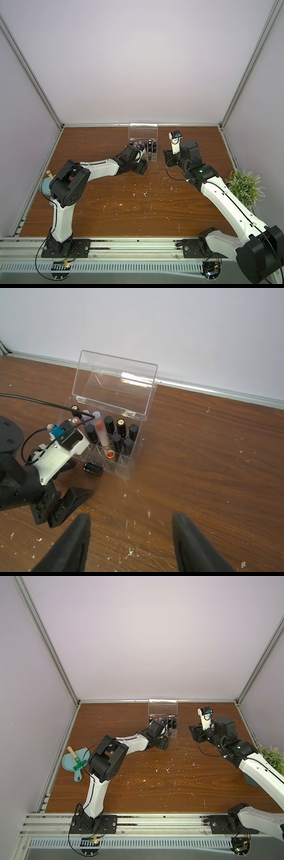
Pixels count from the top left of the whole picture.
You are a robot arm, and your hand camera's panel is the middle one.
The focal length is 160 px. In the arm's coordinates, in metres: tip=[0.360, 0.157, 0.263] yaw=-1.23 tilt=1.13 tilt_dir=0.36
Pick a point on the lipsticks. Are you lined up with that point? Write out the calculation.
Lipsticks: at (116, 435)
Spot straight below the gripper: (131, 549)
Error right in the picture ≈ -0.025 m
Error up in the picture ≈ 0.182 m
Picture right, in the arm's axes = (cos(yaw), sin(yaw)) = (cos(-1.23), sin(-1.23)) = (0.334, -0.942)
Picture up, in the arm's axes = (-sin(yaw), cos(yaw)) = (0.942, 0.334)
Move = error right * picture right + error up * picture up = -0.025 * (0.334, -0.942) + 0.182 * (0.942, 0.334) = (0.163, 0.084) m
Target = tip + move = (0.360, 0.157) + (0.163, 0.084) = (0.523, 0.241) m
Distance to move = sqrt(0.163^2 + 0.084^2) = 0.183 m
Lined up (within 0.02 m)? 0.183 >= 0.02, so no
